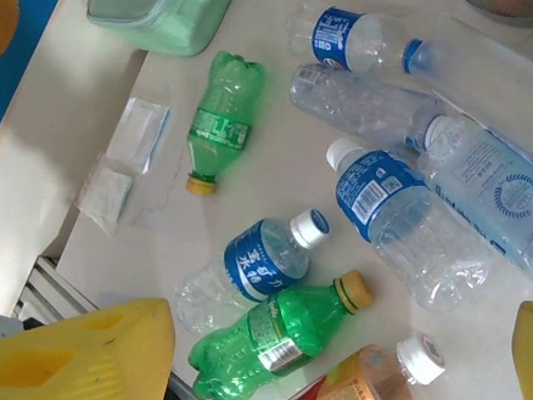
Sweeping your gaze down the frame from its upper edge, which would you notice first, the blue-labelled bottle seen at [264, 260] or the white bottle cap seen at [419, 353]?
the blue-labelled bottle
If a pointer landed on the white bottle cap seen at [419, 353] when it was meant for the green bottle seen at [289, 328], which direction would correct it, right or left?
left
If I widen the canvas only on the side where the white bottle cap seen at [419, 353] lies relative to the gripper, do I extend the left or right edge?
right
